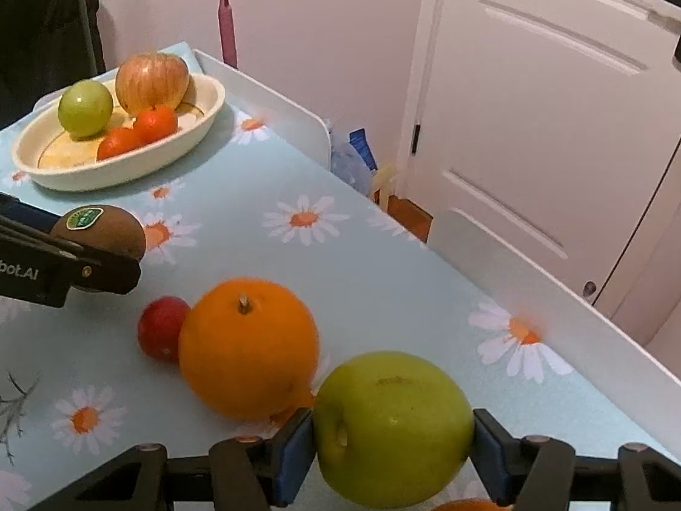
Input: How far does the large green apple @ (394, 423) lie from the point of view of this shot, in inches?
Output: ~4.5 in
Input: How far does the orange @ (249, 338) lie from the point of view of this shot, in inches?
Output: ~6.5 in
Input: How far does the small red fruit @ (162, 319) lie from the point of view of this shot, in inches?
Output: ~7.6 in
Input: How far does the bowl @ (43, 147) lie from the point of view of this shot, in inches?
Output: ~12.2 in
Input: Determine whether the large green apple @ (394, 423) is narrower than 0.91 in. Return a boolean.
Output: false
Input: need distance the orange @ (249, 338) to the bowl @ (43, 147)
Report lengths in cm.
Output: ~34.7 cm
